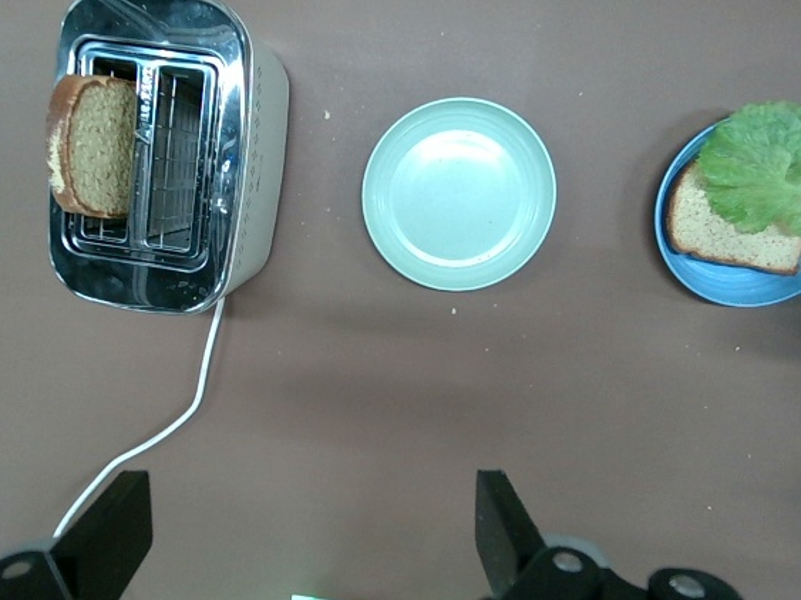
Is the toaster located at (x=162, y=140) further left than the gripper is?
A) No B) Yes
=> B)
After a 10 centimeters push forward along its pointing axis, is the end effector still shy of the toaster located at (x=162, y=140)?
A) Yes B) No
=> A)
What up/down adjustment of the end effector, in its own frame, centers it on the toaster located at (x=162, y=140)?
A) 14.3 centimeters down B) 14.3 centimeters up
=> B)
